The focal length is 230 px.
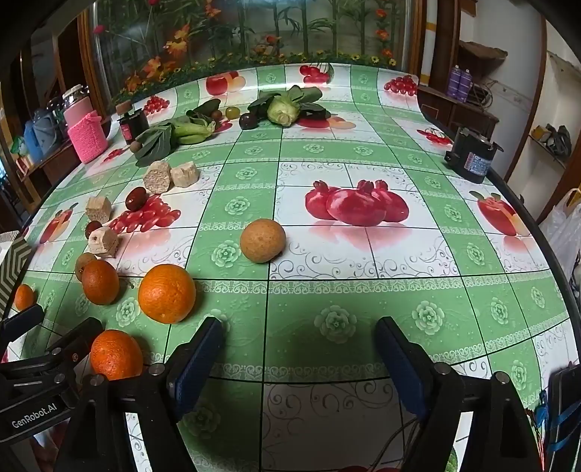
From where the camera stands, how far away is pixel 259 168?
0.738 ft

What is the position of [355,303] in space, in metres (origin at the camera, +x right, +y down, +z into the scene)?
(0.037, 0.038, 0.124)

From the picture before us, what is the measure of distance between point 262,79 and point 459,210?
447 mm

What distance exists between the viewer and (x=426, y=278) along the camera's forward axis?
0.436 feet

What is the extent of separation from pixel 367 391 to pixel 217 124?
396mm

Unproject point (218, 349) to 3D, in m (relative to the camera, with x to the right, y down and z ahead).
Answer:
(-0.036, 0.055, 0.100)

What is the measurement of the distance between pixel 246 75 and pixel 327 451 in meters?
0.57

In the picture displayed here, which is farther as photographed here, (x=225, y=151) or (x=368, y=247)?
(x=225, y=151)

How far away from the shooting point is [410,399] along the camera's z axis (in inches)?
2.27

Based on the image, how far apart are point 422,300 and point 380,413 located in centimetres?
7.3

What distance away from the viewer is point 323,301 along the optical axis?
0.415 feet

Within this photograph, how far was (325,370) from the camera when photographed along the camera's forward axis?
99mm

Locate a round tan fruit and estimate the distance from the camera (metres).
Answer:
[263, 240], 0.131 metres

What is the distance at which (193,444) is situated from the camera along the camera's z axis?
70 mm

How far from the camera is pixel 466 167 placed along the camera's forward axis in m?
0.22

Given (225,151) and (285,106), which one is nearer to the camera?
(225,151)

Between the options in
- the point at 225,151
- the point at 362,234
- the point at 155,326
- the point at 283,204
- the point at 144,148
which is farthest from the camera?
the point at 144,148

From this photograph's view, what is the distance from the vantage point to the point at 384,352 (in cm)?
9.1
